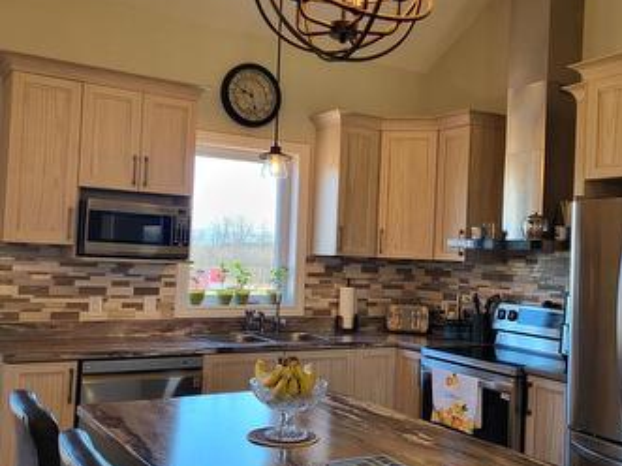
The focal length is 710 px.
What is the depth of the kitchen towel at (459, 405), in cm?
387.1
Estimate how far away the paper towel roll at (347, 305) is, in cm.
489.5
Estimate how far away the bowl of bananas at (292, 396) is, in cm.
206.6
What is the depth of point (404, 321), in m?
4.918
